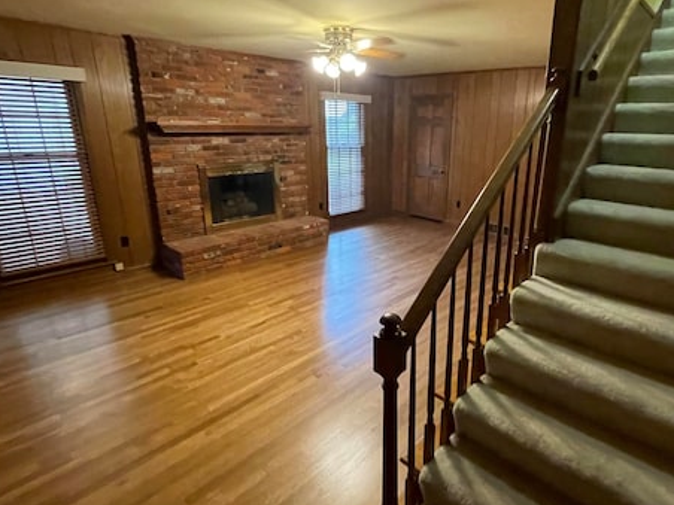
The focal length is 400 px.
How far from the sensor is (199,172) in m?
4.73

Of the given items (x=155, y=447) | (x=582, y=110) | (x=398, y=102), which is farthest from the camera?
(x=398, y=102)

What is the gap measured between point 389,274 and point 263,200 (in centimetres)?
208

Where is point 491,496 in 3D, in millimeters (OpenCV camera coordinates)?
(542, 843, 1348)

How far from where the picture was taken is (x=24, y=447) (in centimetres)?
229

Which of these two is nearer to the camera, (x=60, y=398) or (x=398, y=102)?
(x=60, y=398)

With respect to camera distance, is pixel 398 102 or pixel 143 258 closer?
pixel 143 258

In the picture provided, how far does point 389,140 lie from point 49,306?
5.13 meters

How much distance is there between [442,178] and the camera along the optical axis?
629cm

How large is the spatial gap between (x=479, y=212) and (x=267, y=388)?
5.84ft

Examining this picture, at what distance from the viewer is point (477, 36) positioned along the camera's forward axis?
341cm

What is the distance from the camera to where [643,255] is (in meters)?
1.60

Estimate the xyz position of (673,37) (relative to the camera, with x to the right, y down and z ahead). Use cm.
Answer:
(222, -142, 227)

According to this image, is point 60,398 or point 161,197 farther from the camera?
point 161,197

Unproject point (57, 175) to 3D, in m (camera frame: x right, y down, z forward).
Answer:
(-2.51, -0.73, 3.99)

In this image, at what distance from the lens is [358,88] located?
6157mm

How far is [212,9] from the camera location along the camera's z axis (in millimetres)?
2911

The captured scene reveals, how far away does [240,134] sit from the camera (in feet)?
16.2

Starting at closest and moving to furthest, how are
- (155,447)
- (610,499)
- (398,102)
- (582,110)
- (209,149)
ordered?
(610,499) → (582,110) → (155,447) → (209,149) → (398,102)

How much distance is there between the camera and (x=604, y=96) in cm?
199

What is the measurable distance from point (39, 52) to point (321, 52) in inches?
98.4

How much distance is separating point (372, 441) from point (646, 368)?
134 centimetres

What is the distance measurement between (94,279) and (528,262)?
13.7ft
